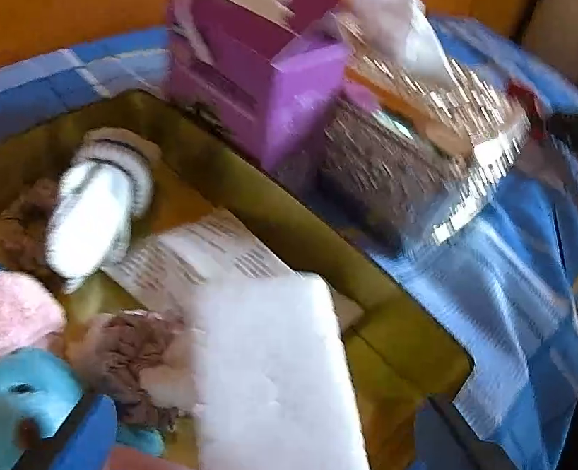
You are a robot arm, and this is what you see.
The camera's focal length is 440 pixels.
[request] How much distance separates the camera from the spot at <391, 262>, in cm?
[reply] approx. 28.1 cm
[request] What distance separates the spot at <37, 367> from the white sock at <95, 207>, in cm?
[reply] approx. 9.8 cm
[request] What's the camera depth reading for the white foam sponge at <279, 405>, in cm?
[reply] approx. 13.2 cm
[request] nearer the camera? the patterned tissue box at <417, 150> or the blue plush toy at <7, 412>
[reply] the blue plush toy
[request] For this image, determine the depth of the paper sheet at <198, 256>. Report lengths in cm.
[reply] approx. 21.5 cm
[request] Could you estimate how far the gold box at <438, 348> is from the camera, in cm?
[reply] approx. 19.5 cm
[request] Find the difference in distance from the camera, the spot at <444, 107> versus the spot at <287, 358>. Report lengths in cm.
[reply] approx. 9.8 cm
